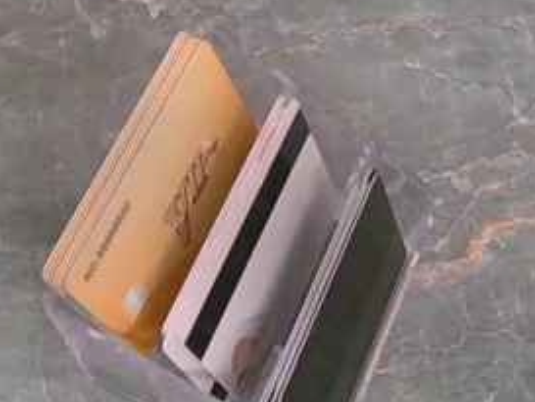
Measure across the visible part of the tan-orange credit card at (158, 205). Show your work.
Real size ≈ 8.5 cm
Opposite edges: (100, 323), (226, 72)
Apparent size = √((226 − 100)² + (323 − 72)²) = 281 px
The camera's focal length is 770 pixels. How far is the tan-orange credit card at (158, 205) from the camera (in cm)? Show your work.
Depth = focal length × real size / apparent size = 770 × 8.5 / 281 = 23.3 cm
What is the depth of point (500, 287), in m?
0.317
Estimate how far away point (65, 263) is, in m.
0.198
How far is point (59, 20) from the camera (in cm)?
29.0
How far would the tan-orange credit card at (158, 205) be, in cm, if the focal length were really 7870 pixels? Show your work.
Depth = focal length × real size / apparent size = 7870 × 8.5 / 281 = 238.1 cm
